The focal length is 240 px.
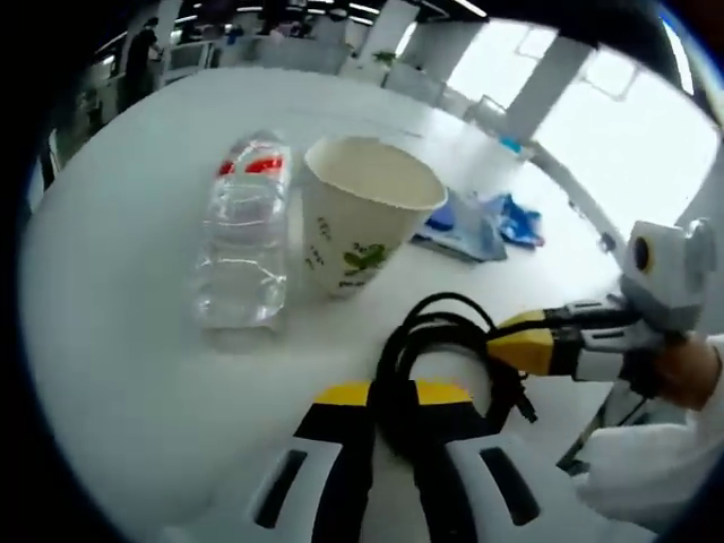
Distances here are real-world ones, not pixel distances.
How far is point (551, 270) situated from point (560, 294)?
0.046 meters

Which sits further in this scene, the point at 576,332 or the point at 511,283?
the point at 511,283

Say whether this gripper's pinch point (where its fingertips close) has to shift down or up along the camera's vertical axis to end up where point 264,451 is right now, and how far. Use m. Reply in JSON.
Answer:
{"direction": "down", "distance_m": 0.033}

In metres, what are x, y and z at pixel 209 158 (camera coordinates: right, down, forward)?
(-0.184, -0.125, 0.178)

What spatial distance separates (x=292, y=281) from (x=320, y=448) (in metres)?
0.105

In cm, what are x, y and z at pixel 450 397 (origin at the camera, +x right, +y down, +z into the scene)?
(2.7, 5.0, 9.0)

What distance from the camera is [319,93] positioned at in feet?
1.419

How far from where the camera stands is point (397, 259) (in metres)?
0.191

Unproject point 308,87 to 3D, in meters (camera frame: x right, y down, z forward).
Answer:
(-0.199, -0.491, 0.449)

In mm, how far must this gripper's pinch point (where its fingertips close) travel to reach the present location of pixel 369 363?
11

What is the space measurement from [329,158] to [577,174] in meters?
2.615

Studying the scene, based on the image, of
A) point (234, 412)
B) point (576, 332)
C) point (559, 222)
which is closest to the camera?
point (234, 412)

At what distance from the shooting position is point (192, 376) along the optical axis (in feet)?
0.284

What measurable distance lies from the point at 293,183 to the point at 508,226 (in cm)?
28.5

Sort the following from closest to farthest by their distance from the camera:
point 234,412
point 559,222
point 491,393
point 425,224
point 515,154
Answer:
point 234,412 → point 491,393 → point 425,224 → point 559,222 → point 515,154

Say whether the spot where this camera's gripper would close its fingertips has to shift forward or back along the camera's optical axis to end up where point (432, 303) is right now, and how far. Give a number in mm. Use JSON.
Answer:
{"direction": "forward", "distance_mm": 54}

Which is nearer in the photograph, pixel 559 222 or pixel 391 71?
pixel 559 222

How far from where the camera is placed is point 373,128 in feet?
1.203

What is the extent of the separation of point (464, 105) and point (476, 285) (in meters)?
3.896

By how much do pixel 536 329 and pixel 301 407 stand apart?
0.149 m

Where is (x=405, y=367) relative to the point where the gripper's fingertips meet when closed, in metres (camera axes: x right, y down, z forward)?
(0.014, 0.001, 0.010)

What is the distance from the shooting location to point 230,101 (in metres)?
0.280

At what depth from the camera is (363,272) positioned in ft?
0.426

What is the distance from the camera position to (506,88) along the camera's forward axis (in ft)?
7.076

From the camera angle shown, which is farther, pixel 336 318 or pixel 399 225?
pixel 336 318

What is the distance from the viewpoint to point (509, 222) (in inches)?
12.55

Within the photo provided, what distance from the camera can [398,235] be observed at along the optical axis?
109 mm
